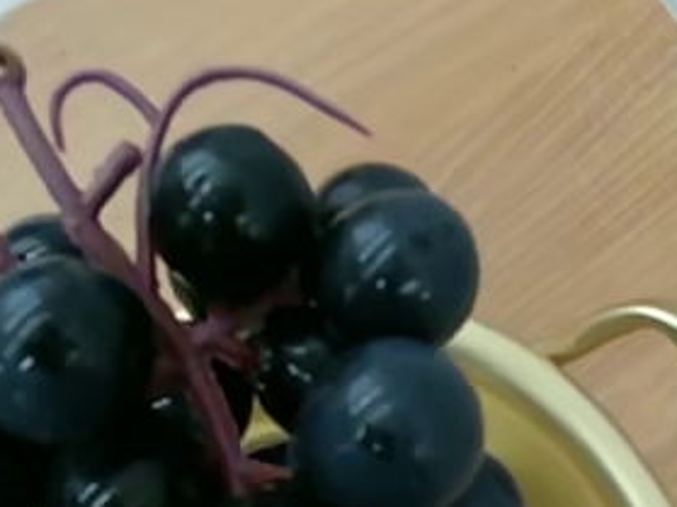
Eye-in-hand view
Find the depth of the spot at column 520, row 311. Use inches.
10.9
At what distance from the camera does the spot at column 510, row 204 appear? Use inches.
11.4
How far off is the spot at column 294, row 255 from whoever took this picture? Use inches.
4.7
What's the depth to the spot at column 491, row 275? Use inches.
11.1
